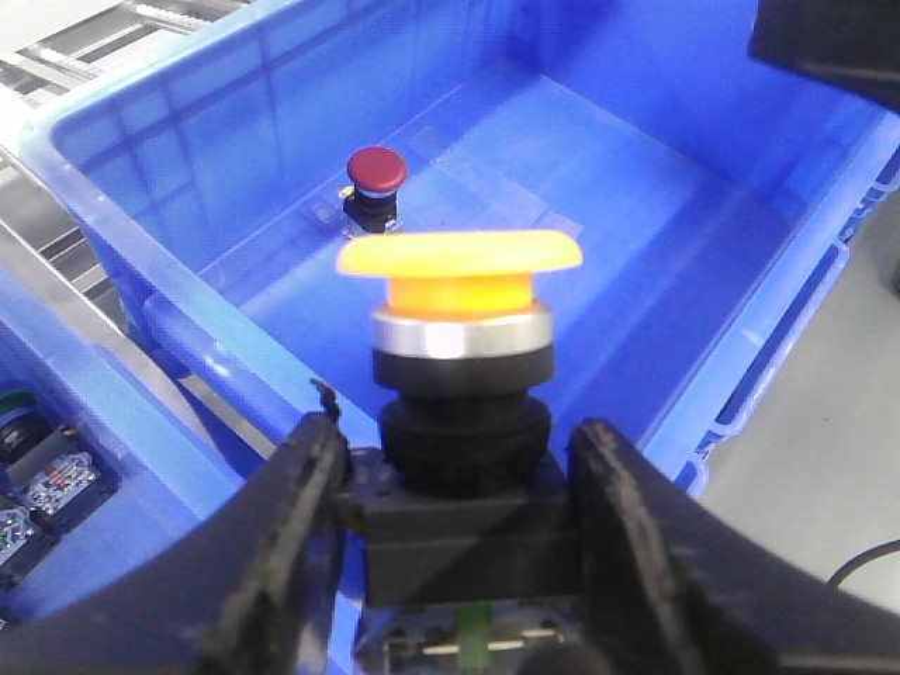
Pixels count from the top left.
For my lab report, what is the width of the red button at (376, 169)?
38 mm

camera to the red button at (376, 169) distance pls
446 mm

